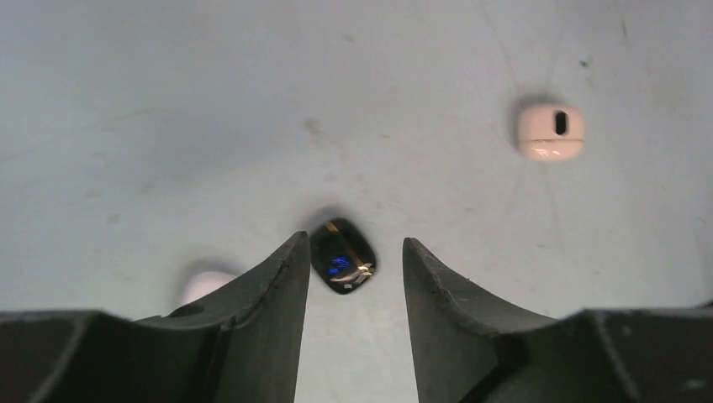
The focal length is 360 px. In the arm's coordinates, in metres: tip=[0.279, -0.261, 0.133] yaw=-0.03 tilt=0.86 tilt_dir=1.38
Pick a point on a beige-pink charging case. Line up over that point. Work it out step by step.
Beige-pink charging case: pixel (551, 123)
Where the gripper would land: (327, 221)
Error right in the picture: about 0.173 m
Error up in the picture: about 0.073 m
Picture right, in the arm's axes = (cos(yaw), sin(yaw)) = (cos(-0.03), sin(-0.03)) = (1.000, -0.030)
Picture up, in the arm's axes = (-sin(yaw), cos(yaw)) = (0.030, 1.000)
Move = error right * picture right + error up * picture up = 0.173 * (1.000, -0.030) + 0.073 * (0.030, 1.000) = (0.175, 0.068) m
Target = tip + move = (0.279, -0.261) + (0.175, 0.068) = (0.454, -0.193) m
Distance to move = sqrt(0.175^2 + 0.068^2) = 0.188 m
Lined up already (within 0.02 m)? 0.188 >= 0.02, so no
